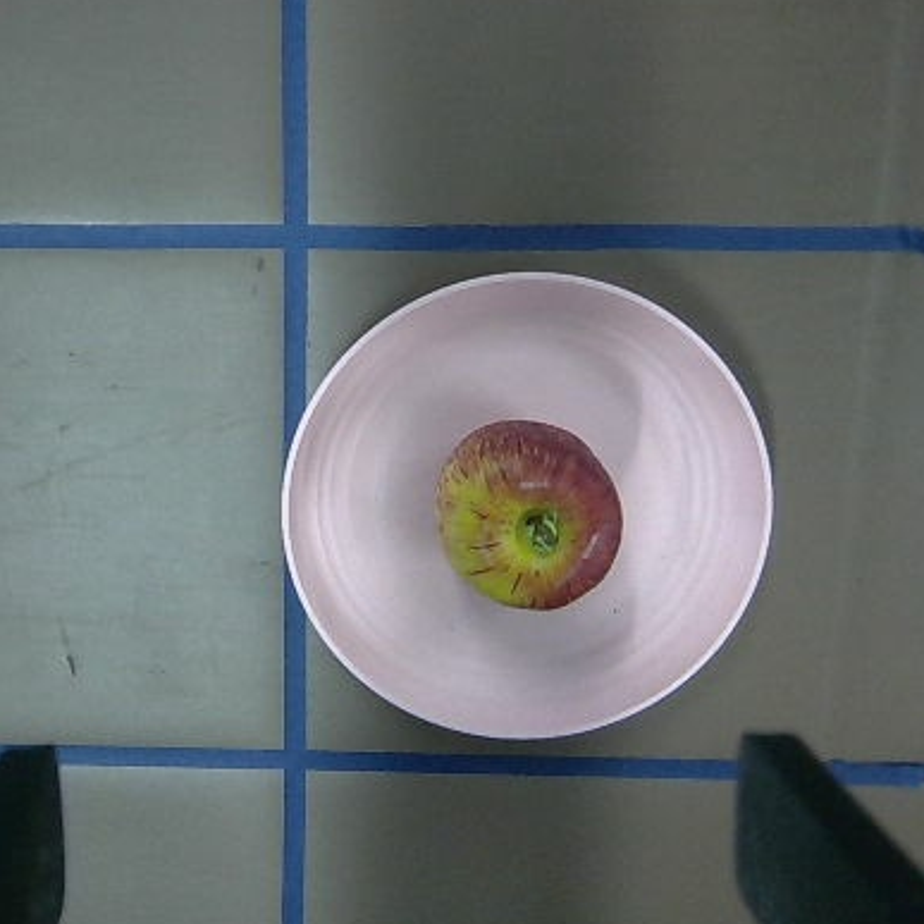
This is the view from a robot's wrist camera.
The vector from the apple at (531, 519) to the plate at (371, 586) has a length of 4.0 inches.
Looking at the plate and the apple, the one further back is the plate.
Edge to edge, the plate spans 7.8 inches.
